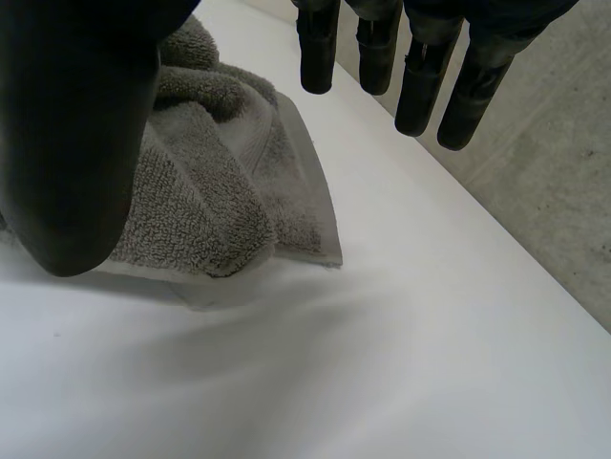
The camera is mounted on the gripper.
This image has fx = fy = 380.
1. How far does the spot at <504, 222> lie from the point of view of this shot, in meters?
The spot at <504, 222> sits about 0.595m away.
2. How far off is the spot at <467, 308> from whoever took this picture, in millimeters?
348mm, roughly.
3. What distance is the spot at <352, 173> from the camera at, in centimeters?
I'd estimate 43.4cm.
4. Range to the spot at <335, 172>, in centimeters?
The camera is 41.2cm from the spot at <335, 172>.
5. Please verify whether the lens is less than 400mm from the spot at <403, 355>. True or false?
True
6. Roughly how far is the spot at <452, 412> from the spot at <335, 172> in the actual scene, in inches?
They're about 10.1in apart.
